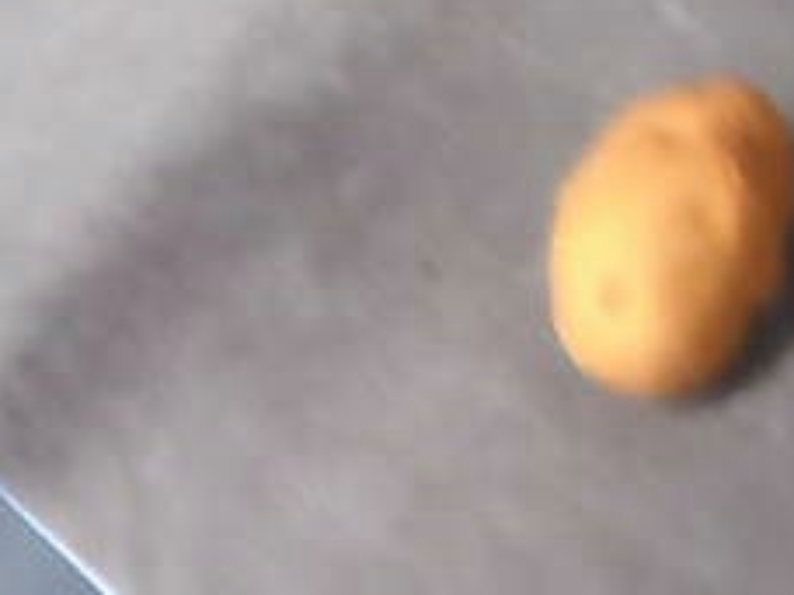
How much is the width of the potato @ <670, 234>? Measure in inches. 2.7
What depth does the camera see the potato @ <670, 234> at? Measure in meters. 0.425
